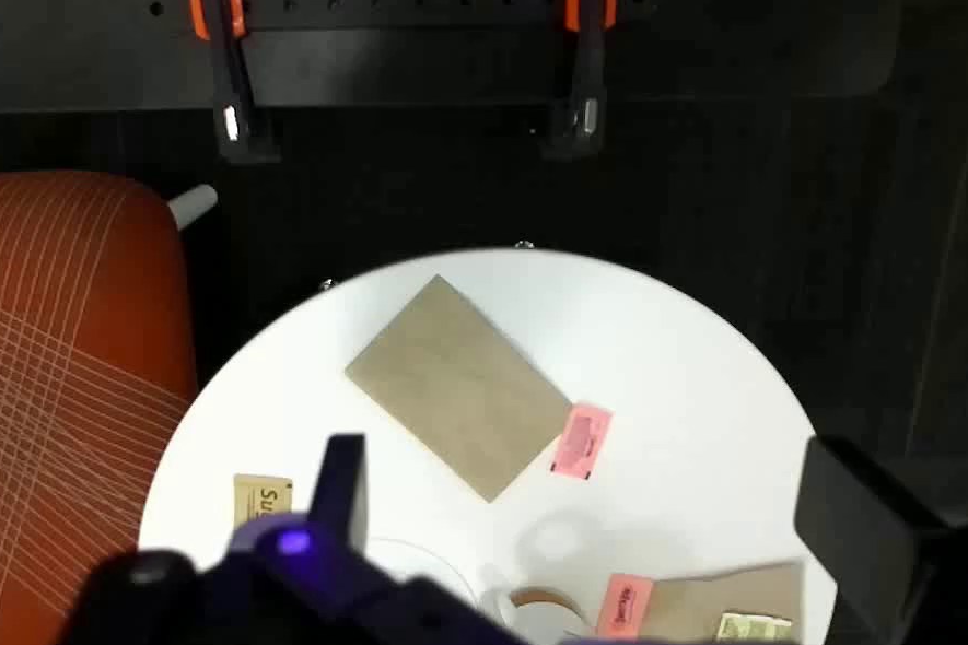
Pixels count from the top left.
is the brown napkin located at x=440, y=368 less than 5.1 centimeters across no
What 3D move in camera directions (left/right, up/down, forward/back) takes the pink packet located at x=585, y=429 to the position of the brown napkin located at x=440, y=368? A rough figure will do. left: 12 centimeters, up: 5 centimeters and back: 2 centimeters
